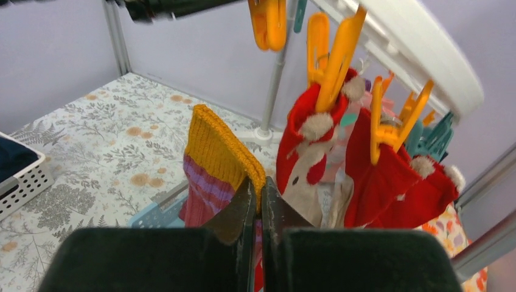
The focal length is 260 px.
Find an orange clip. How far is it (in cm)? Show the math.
Pixel: (273, 12)
Edge pixels: (252, 25), (286, 25)
Apparent size = 286 - 252 = 34 px
Physical size ≈ 2.1 cm
Depth = focal length × physical size / apparent size = 260 × 2.1 / 34 = 16.1 cm
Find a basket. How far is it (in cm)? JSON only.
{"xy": [22, 187], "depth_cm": 51.4}
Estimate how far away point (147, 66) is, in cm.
93.0
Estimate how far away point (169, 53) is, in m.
0.859
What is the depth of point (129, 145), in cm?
70.0
